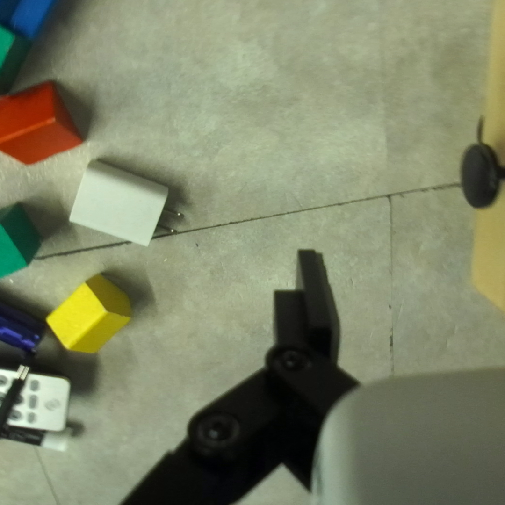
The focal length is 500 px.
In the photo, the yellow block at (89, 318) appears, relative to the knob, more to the left.
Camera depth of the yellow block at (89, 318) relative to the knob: farther.
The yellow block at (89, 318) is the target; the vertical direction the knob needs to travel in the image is down.
